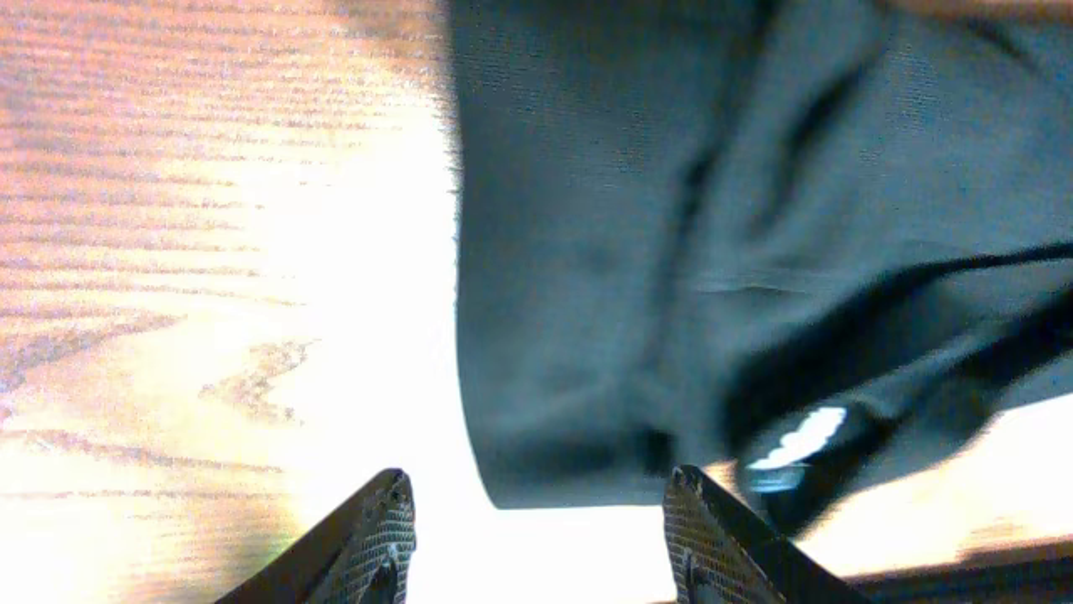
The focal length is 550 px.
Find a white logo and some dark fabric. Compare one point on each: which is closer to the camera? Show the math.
White logo: pixel (817, 428), depth ≈ 24.5 cm
Dark fabric: pixel (740, 156), depth ≈ 17.4 cm
Depths: 17.4 < 24.5
Answer: dark fabric
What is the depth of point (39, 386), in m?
0.181
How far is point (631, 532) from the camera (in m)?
0.267
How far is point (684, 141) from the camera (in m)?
0.170
